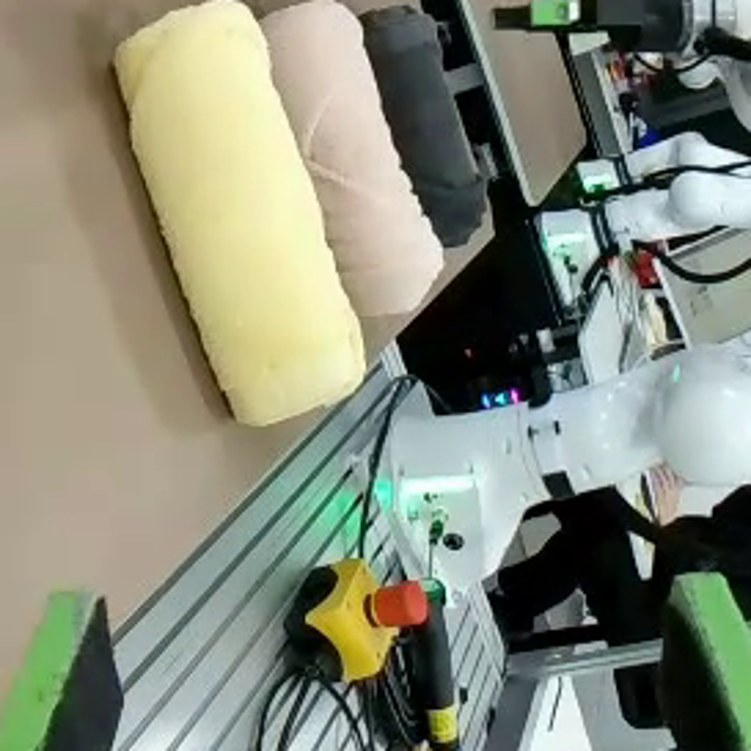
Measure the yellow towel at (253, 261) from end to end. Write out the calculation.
Actual span ≈ 20.8 cm
Edges: (172, 15), (304, 412)
Span in pixels = √((304 − 172)² + (412 − 15)²) = 418 px
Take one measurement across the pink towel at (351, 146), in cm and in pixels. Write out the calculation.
Actual span ≈ 21.7 cm
Edges: (303, 4), (407, 311)
Span in pixels = √((407 − 303)² + (311 − 4)²) = 324 px
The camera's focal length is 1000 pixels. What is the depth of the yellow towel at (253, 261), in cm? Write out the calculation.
Depth = focal length × actual span / span in pixels = 1000 × 20.8 / 418 = 49.8 cm
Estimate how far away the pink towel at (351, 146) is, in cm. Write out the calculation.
Depth = focal length × actual span / span in pixels = 1000 × 21.7 / 324 = 67.0 cm
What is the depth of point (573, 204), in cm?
224.0
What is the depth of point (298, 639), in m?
0.79
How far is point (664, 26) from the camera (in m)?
0.85
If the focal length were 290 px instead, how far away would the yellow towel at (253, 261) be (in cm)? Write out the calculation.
Depth = focal length × actual span / span in pixels = 290 × 20.8 / 418 = 14.4 cm
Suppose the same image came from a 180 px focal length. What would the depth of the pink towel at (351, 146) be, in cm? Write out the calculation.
Depth = focal length × actual span / span in pixels = 180 × 21.7 / 324 = 12.1 cm
